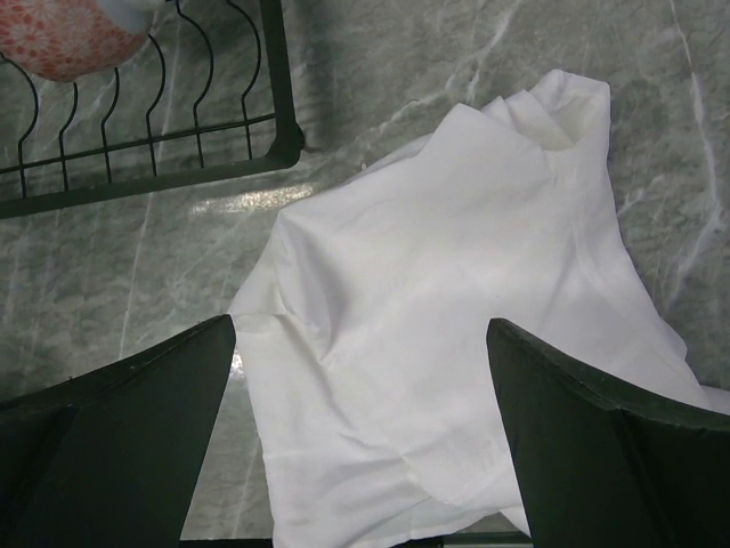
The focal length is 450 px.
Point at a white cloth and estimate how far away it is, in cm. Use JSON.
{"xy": [373, 291], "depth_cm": 31.4}
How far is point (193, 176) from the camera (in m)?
0.323
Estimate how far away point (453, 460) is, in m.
0.301
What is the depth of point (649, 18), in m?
0.286
